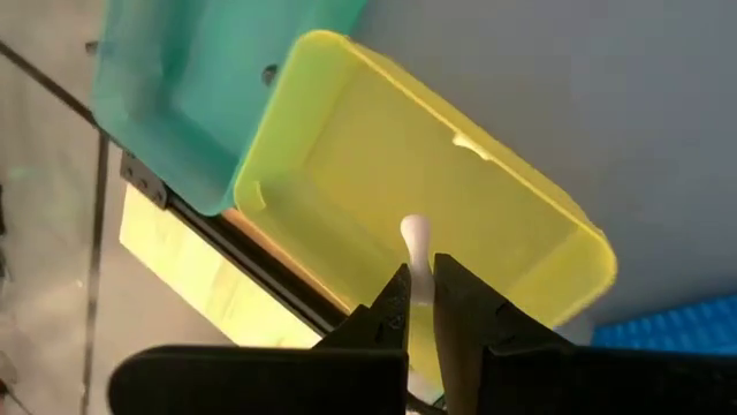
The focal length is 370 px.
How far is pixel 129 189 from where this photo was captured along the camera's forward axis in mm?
391

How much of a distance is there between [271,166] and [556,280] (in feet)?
0.608

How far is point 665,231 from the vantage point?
0.662ft

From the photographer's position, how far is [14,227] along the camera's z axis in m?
2.411

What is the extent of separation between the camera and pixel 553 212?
0.220 m

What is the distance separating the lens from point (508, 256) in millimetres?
241

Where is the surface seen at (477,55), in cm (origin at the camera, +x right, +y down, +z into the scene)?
(6.0, -8.9, 21.2)

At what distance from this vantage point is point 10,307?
2947mm

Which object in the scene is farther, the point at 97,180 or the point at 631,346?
the point at 97,180

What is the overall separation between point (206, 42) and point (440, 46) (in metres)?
0.184

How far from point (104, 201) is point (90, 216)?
7.93 inches

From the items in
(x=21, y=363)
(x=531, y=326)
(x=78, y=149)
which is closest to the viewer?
(x=531, y=326)

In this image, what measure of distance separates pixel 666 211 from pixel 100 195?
226.8 centimetres

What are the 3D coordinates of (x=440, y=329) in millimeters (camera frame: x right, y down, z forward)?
(15, 26, 82)

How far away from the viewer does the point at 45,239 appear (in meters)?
2.286

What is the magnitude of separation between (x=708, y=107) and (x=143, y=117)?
35.7 centimetres

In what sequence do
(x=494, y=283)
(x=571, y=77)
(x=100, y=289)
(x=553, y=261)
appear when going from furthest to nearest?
1. (x=100, y=289)
2. (x=494, y=283)
3. (x=553, y=261)
4. (x=571, y=77)

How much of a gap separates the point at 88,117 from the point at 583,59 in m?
2.092

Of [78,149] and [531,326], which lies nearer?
[531,326]

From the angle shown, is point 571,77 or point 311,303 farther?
point 311,303

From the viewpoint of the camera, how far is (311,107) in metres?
0.234

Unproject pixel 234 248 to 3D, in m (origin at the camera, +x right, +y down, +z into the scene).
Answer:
(-0.120, 0.032, 0.326)

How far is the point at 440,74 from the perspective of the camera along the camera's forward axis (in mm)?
224
